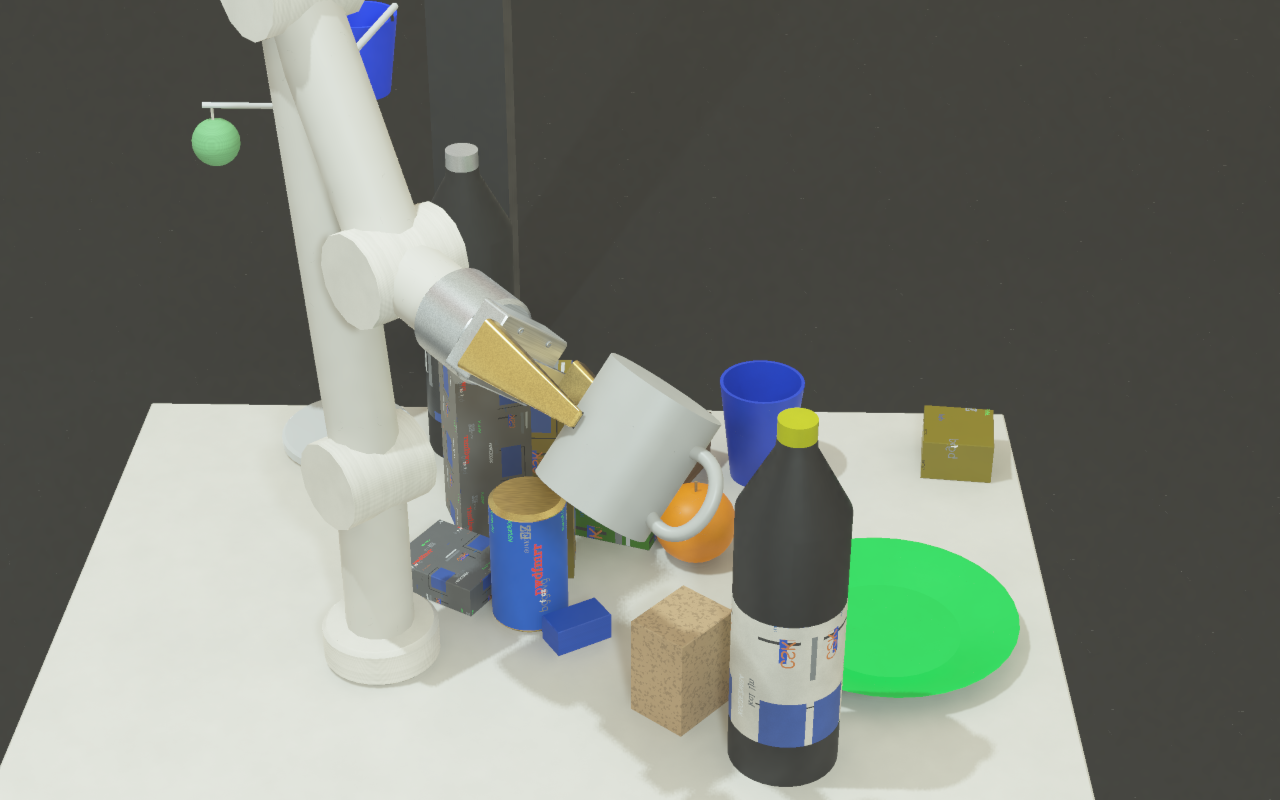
Between the box at (957, 444) and the bottle at (789, 611), the greater distance from the camera belongs to the box.
Along the camera's viewing axis, the ball at (216, 142) is 1.88 m out.
A grasp on the bottle at (789, 611) requires a jaw opening of about 0.09 m.
The width across the box at (957, 444) works out to 0.07 m.
